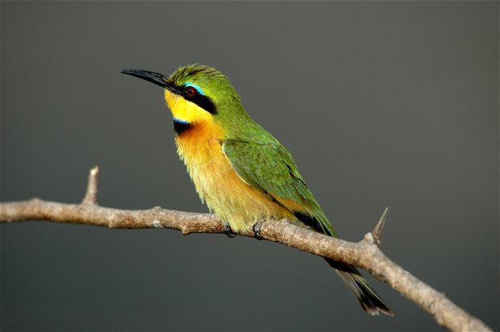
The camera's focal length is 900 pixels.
Q1. Find the real distance, not the image one, between the point at (209, 102) and the bird @ (243, 165). In centimeters, please. Format: JSON
A1. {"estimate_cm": 3.0}

Q2. how far away is the bird @ (243, 165) from the camera in this shot
In centimeters, please. Format: JSON
A2. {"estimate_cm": 36.1}

Q3. Camera-to-point at (289, 185) range? In centimeters, please. Format: JSON
A3. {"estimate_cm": 36.6}

Q4. please estimate depth for the point at (209, 102)
In centimeters, please. Format: JSON
A4. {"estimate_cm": 36.6}

Q5. Looking at this photo, what's the depth of the point at (251, 222)? In centimeters, please. Format: JSON
A5. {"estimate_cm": 36.1}

Q6. Is the point at (231, 187) less than 20 cm away from where the picture was taken? Format: JSON
A6. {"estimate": false}

Q7. Between the point at (251, 222) and the point at (231, 187), how far is it? In centimeters, please. Format: JSON
A7. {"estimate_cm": 1.6}

